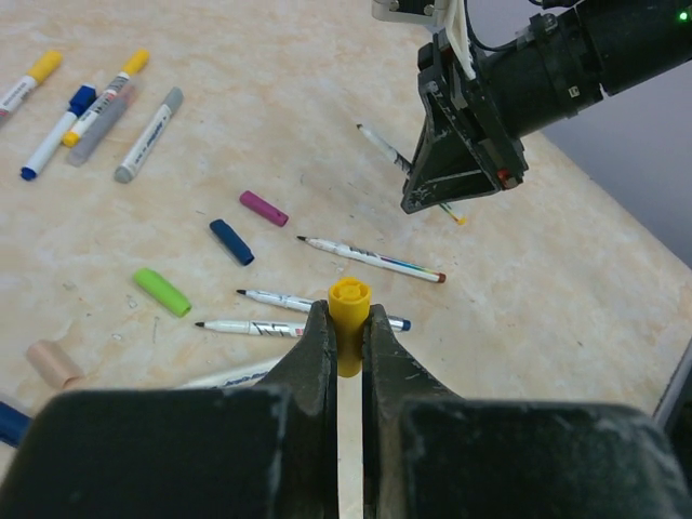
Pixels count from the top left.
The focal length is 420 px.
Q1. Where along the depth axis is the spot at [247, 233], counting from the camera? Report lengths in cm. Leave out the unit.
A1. 33.9

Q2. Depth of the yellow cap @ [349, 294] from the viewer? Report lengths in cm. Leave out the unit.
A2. 12.2

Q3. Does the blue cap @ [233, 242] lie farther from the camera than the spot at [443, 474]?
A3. yes

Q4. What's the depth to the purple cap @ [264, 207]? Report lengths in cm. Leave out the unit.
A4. 34.9

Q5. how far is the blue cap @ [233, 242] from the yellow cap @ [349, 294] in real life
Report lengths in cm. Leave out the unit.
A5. 21.6

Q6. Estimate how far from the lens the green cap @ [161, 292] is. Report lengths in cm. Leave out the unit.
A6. 27.7

